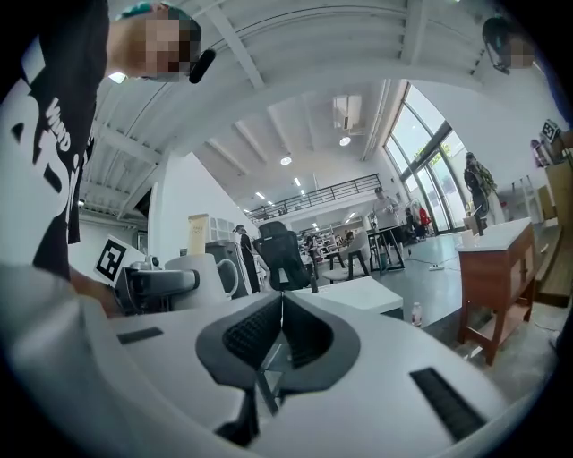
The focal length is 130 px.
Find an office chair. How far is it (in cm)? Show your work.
Position in the image: (278, 255)
Opposite edges: (265, 261), (298, 251)
Apparent span = sqrt((298 - 265)^2 + (261 - 251)^2) = 34 px
True span: about 37.4 cm
Depth = focal length * true span / apparent span = 130 * 37.4 / 34 = 143.0 cm
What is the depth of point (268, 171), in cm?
667.8
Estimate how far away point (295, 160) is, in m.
6.42
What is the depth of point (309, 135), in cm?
530.5
